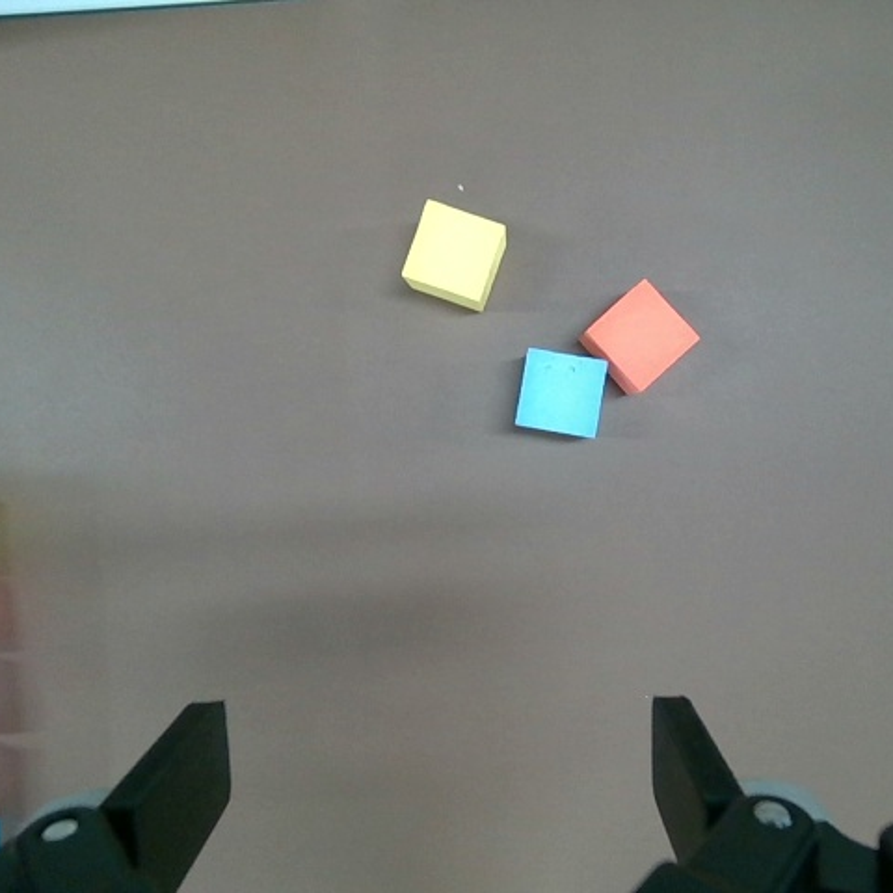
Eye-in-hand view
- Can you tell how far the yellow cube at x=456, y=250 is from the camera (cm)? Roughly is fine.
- around 54 cm
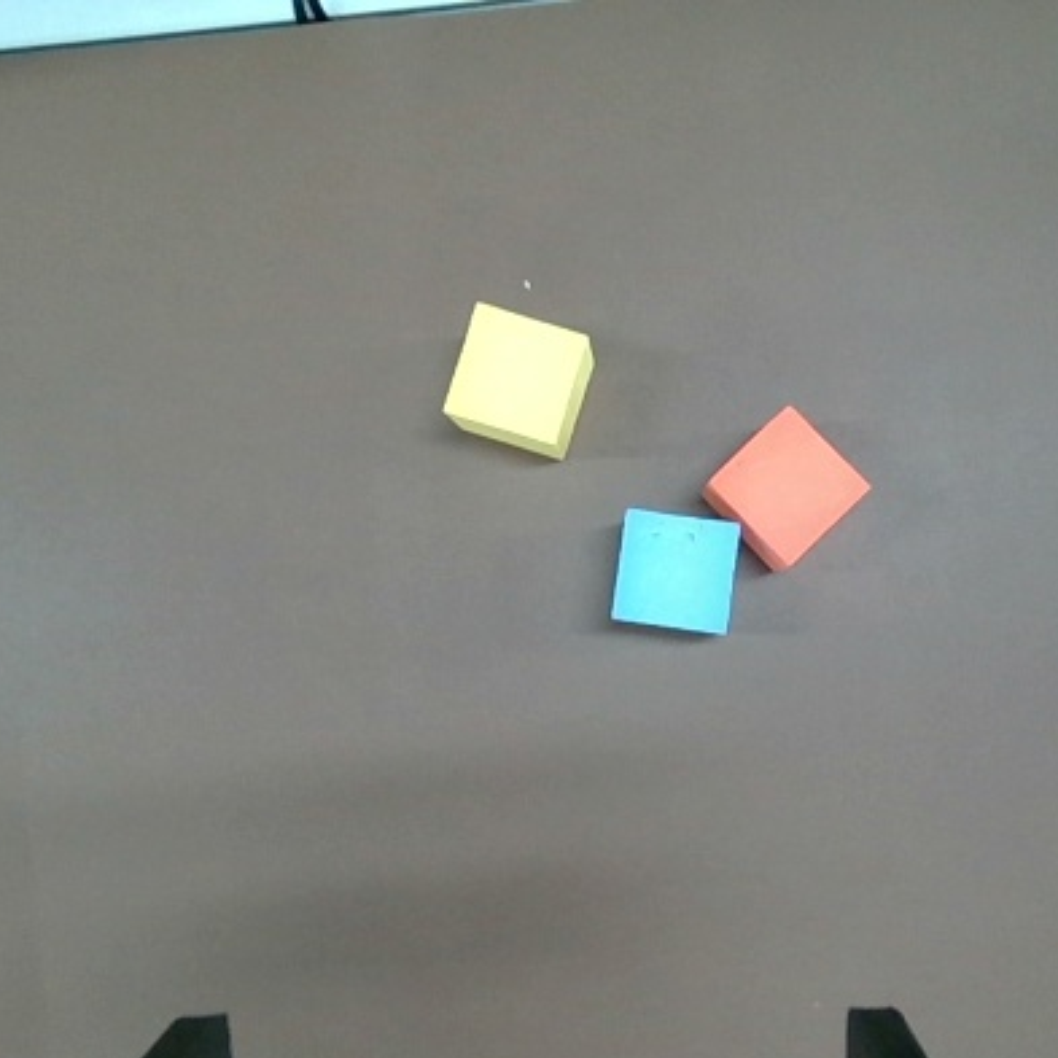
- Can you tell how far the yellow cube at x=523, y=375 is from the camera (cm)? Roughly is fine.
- around 55 cm
